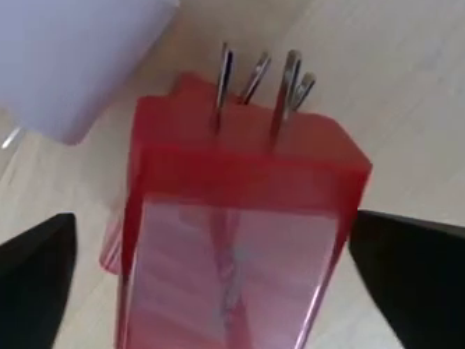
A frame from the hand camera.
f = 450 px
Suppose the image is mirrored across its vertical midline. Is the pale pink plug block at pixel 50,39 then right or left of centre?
right
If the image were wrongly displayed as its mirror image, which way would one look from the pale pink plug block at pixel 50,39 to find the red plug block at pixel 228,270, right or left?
left
